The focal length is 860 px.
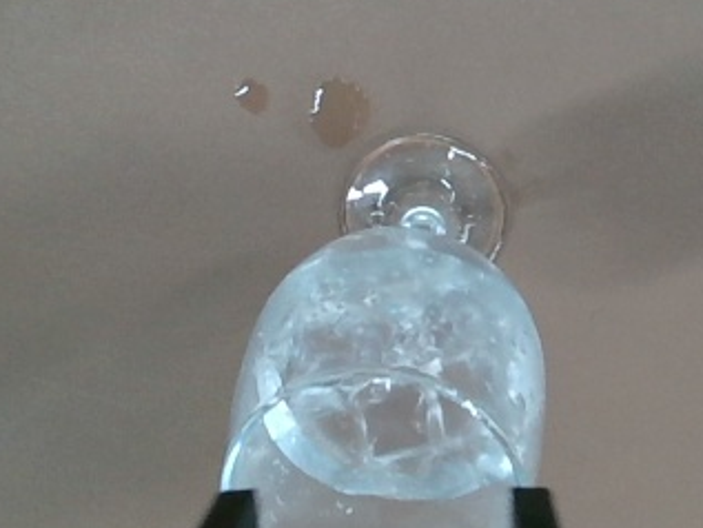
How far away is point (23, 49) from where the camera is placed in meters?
0.356

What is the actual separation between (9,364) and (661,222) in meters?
0.298

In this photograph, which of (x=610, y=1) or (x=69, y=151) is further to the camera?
(x=69, y=151)

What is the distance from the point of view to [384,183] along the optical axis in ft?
1.156

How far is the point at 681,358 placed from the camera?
36.7 centimetres

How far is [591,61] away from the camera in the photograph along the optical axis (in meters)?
0.327

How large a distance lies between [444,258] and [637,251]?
0.192 metres

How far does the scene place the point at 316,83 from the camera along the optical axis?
13.56 inches

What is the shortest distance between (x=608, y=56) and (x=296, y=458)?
0.217 metres

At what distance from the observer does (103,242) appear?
1.254 feet

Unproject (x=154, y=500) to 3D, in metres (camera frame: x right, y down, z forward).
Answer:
(-0.093, 0.113, 0.428)

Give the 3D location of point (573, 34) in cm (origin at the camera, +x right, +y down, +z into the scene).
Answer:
(8.7, -9.0, 32.4)

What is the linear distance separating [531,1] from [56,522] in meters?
0.332

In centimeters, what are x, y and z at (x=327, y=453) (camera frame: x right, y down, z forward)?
(-0.5, 4.0, 18.6)

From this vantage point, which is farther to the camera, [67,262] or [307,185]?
[67,262]

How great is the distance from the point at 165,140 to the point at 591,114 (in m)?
0.175

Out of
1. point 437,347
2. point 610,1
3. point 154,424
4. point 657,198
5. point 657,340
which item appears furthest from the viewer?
point 154,424

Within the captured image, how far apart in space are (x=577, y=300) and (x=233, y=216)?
151 millimetres

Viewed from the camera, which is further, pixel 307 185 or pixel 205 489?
pixel 205 489

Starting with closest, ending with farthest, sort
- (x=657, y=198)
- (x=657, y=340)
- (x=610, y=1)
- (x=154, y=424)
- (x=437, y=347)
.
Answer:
1. (x=437, y=347)
2. (x=610, y=1)
3. (x=657, y=198)
4. (x=657, y=340)
5. (x=154, y=424)

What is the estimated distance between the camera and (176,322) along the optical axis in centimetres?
39.1

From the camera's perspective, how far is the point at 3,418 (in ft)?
1.383

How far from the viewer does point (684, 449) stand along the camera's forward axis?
0.383 m
